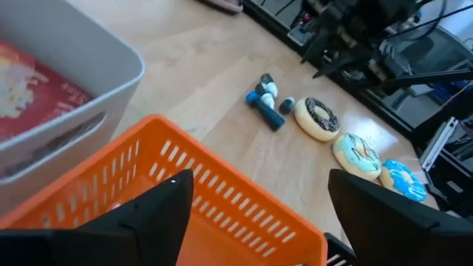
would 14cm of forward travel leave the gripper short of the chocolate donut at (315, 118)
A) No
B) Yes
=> B)
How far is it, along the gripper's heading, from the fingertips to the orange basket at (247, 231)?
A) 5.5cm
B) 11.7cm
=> A)
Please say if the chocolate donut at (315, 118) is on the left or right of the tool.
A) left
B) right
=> B)
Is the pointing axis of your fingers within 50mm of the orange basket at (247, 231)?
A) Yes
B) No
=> B)
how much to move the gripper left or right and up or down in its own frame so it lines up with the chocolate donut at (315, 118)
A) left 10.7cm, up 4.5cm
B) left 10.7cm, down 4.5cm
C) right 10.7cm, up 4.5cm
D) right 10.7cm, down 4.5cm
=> D)
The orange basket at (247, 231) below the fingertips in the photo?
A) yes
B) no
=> A)
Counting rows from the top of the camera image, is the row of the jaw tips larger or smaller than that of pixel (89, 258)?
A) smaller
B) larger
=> A)
